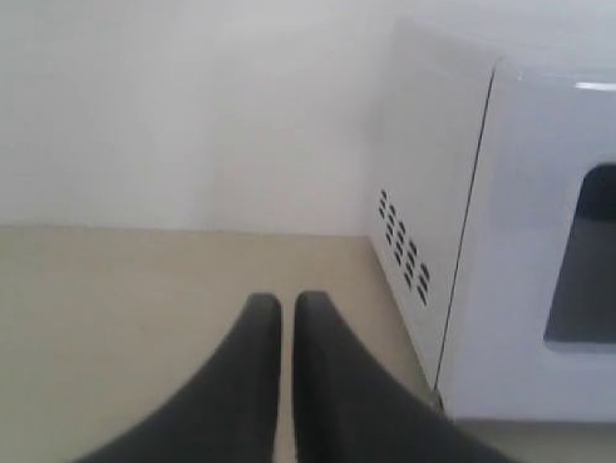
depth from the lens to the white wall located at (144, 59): 56.9 centimetres
